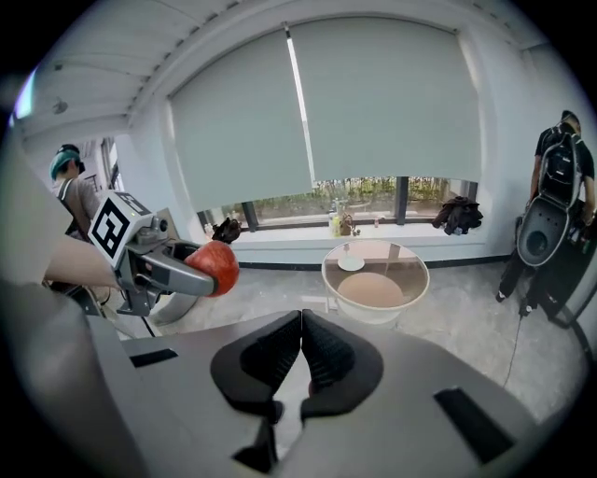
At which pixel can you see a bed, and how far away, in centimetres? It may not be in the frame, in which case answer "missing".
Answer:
missing
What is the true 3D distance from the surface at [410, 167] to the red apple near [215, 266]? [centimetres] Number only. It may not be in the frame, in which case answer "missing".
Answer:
119.1
